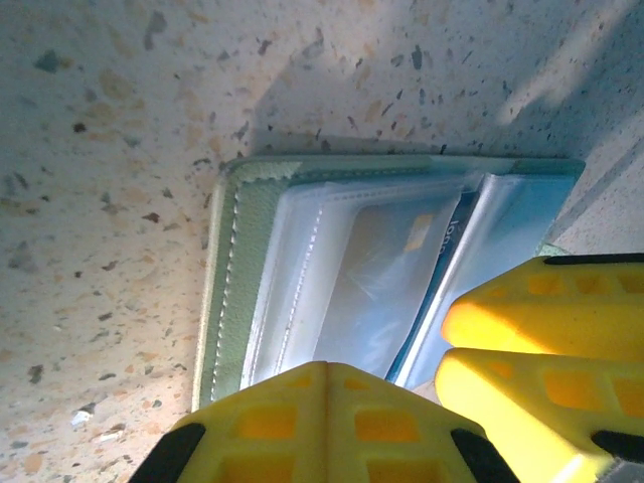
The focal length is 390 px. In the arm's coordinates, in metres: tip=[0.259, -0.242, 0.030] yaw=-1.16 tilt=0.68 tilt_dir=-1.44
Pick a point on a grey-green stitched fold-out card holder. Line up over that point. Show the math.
Grey-green stitched fold-out card holder: at (252, 183)
Where the gripper would land: (294, 346)
Offset right in the picture: about -0.003 m
Offset up in the picture: about 0.047 m
Picture right, in the arm's axes = (cos(yaw), sin(yaw)) = (cos(-1.16), sin(-1.16)) = (0.399, -0.917)
Picture up, in the arm's axes = (-sin(yaw), cos(yaw)) = (0.917, 0.399)
Move = offset right * picture right + offset up * picture up = -0.003 * (0.399, -0.917) + 0.047 * (0.917, 0.399) = (0.042, 0.022) m
Target = tip + move = (0.259, -0.242) + (0.042, 0.022) = (0.301, -0.220) m
Length of the move = sqrt(0.042^2 + 0.022^2) = 0.047 m
Lined up to begin with (within 0.02 m)? 0.047 >= 0.02, so no
